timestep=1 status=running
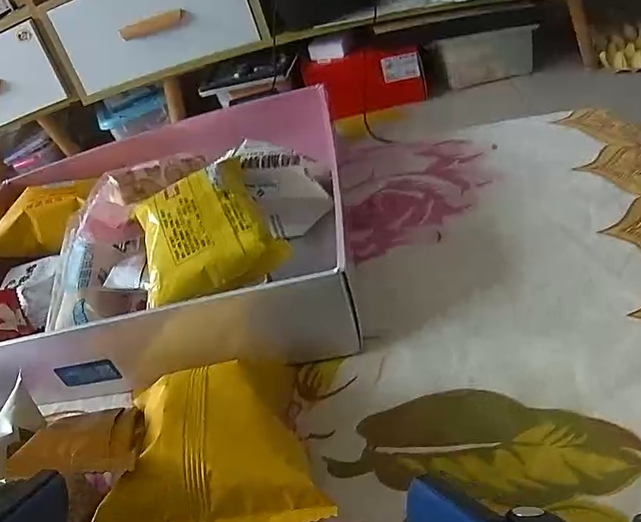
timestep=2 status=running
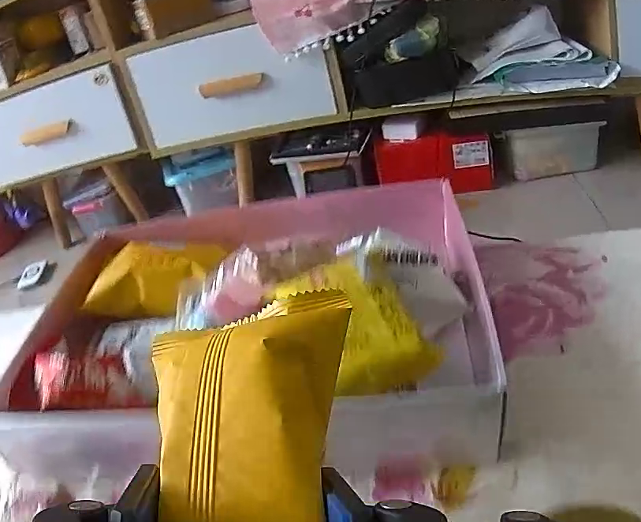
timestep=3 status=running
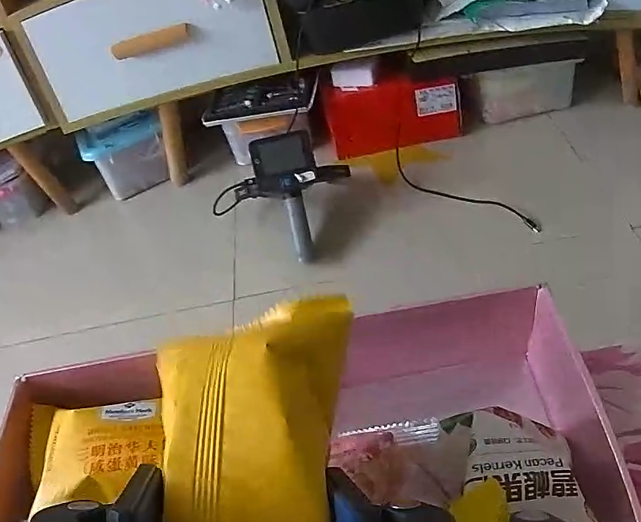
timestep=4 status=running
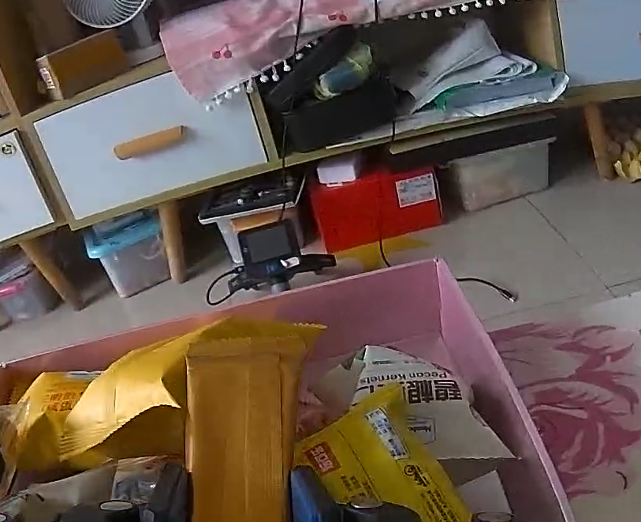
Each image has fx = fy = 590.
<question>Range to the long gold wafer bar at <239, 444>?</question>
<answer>Roughly 12.0 cm</answer>
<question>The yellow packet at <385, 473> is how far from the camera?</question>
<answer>Roughly 16.3 cm</answer>
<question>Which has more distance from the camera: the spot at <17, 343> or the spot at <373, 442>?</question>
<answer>The spot at <17, 343></answer>
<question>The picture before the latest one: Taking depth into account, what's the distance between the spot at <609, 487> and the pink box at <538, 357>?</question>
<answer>Roughly 8.1 cm</answer>
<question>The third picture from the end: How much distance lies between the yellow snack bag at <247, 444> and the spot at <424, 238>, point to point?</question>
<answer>Roughly 29.9 cm</answer>
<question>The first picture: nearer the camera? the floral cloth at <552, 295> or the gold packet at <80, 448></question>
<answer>The gold packet</answer>
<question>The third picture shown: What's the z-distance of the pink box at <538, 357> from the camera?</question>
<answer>Roughly 25.3 cm</answer>
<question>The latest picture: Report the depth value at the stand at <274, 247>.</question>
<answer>Roughly 87.5 cm</answer>
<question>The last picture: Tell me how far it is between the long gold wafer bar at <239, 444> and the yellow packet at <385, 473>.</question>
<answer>Roughly 6.1 cm</answer>
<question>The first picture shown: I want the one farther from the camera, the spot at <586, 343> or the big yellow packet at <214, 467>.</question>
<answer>The spot at <586, 343></answer>
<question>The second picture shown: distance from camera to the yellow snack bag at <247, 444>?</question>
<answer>Roughly 11.6 cm</answer>
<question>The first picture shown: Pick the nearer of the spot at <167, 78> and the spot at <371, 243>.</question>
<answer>The spot at <371, 243></answer>
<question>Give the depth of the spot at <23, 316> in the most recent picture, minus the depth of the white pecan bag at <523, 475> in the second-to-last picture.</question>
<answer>94.5 cm</answer>
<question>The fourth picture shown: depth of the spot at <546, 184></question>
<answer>Roughly 111.0 cm</answer>
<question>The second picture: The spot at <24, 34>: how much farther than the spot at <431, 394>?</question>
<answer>Roughly 90.4 cm</answer>
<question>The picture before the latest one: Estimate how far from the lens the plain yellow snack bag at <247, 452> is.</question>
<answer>Roughly 11.7 cm</answer>
